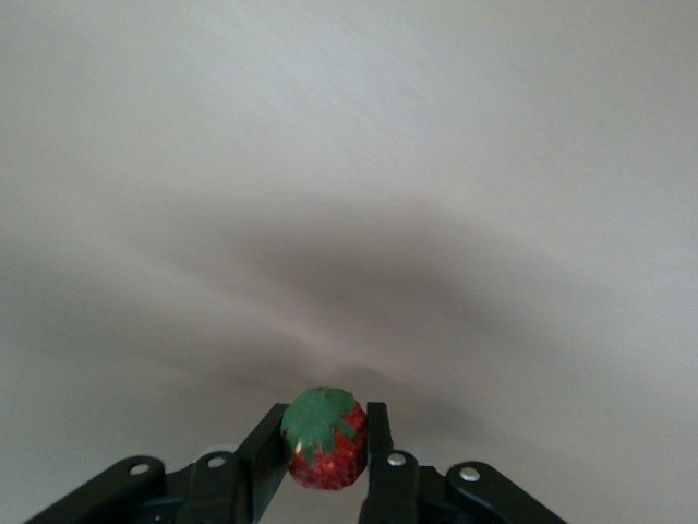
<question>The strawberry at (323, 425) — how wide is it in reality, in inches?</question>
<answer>Best guess: 1.0 in.</answer>
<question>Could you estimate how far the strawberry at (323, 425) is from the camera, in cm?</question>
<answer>Its depth is about 13.2 cm.</answer>
